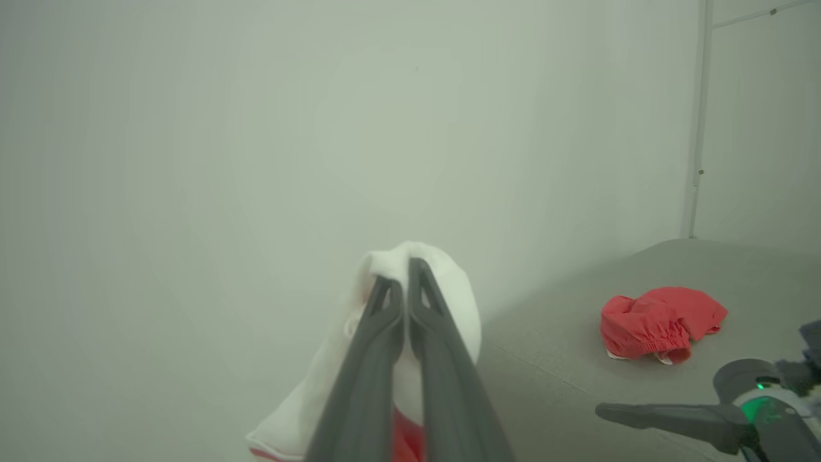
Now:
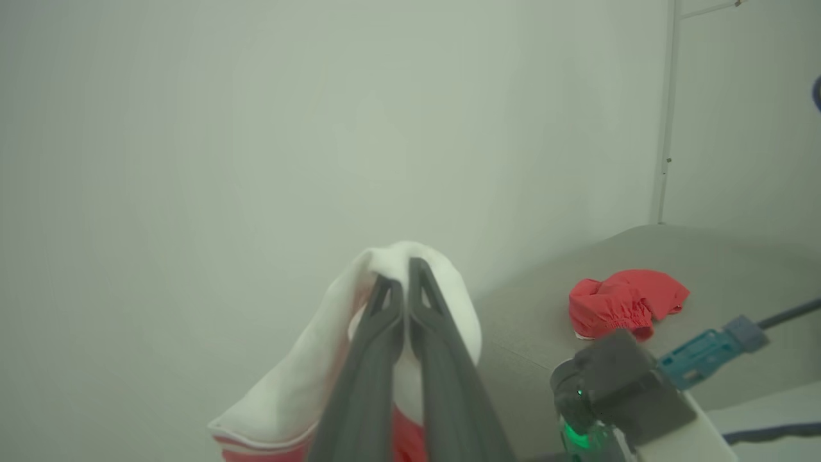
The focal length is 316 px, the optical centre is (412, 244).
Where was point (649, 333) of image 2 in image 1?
[686, 355]
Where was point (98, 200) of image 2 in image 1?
[140, 212]
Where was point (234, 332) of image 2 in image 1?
[263, 341]
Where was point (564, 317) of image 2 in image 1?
[596, 335]
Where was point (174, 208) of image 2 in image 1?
[210, 219]
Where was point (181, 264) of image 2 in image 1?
[215, 274]
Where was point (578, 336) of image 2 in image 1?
[611, 355]
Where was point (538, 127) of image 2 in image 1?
[565, 139]
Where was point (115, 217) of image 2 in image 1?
[155, 228]
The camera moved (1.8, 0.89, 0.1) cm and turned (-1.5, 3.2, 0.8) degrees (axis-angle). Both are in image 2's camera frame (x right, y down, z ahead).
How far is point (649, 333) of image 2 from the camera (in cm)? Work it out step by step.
Same point in image 1: (686, 355)
Lens distortion: too large to triangulate
Depth ≈ 48.8 cm
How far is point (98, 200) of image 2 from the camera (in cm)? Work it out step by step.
Same point in image 1: (140, 212)
Lens distortion: too large to triangulate
Depth ≈ 42.1 cm
